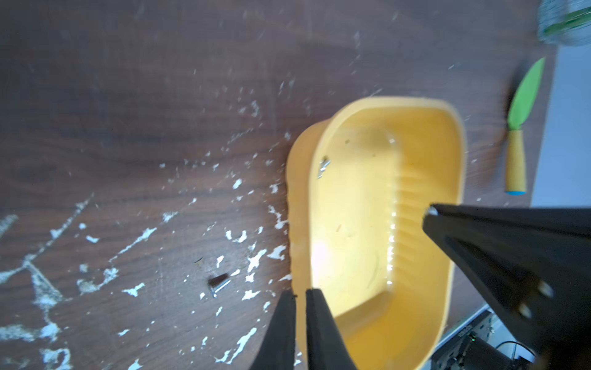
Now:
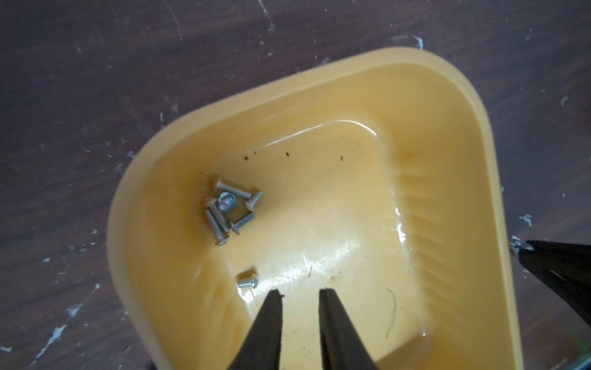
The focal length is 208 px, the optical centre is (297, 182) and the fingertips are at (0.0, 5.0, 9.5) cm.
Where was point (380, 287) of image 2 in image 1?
[371, 251]
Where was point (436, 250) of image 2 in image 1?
[413, 227]
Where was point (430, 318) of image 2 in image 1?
[394, 279]
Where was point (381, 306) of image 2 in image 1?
[368, 265]
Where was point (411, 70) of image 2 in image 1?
[440, 114]
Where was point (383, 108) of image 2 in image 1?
[409, 130]
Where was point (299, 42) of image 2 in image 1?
[370, 72]
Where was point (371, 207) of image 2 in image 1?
[380, 194]
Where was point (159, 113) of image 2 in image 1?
[281, 82]
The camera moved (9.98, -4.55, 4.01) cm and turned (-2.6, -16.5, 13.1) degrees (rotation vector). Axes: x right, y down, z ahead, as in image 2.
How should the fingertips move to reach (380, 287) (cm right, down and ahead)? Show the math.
Same point in image 1: (371, 251)
Lens distortion: small
Without the rotation = (371, 251) rotated by (2.6, 16.5, -13.1) degrees = (463, 223)
Shift in x = 463 - 380 = 83 px
Pixels from centre = 463 - 297 = 166 px
Depth = (focal length * move right - pixels from centre * move ahead) / shift = (208 * 9.98 - 166 * 4.01) / 83 = (2075.84 - 665.66) / 83 = 1410.18 / 83 = 17.0 cm
Right of the camera ~ 6.8 cm
Down from the camera ~ 8.1 cm
Offset = (right, down, depth) - fingertips = (6.8, 8.1, 17.0) - (0.0, 5.0, 9.5) = (6.8, 3.1, 7.5) cm
Between the fingers? no
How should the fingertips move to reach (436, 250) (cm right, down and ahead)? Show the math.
Same point in image 1: (413, 227)
Lens distortion: small
Without the rotation = (413, 227) rotated by (2.6, 16.5, -13.1) degrees = (517, 185)
Shift in x = 517 - 436 = 81 px
Pixels from centre = 517 - 297 = 220 px
Depth = (focal length * move right - pixels from centre * move ahead) / shift = (208 * 9.98 - 220 * 4.01) / 81 = (2075.84 - 882.2) / 81 = 1193.64 / 81 = 14.7 cm
Right of the camera ~ 9.8 cm
Down from the camera ~ 4.6 cm
Offset = (right, down, depth) - fingertips = (9.8, 4.6, 14.7) - (0.0, 5.0, 9.5) = (9.8, -0.4, 5.2) cm
Between the fingers? no
